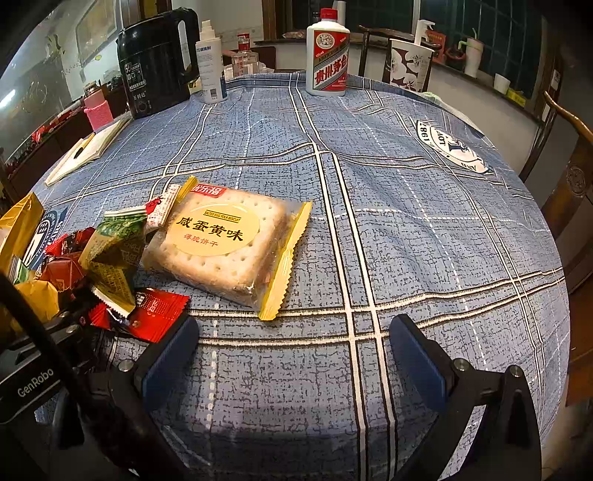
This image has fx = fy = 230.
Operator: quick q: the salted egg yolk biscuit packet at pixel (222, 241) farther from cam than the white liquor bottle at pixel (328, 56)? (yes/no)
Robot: no
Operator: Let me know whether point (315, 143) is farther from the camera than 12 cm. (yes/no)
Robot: yes
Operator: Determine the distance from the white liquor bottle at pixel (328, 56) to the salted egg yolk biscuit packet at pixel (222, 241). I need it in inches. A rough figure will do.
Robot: 15 in
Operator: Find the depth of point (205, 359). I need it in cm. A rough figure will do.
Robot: 10 cm
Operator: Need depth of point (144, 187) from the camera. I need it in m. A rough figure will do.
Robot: 0.19 m
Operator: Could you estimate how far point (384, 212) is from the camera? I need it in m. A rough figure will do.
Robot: 0.16 m
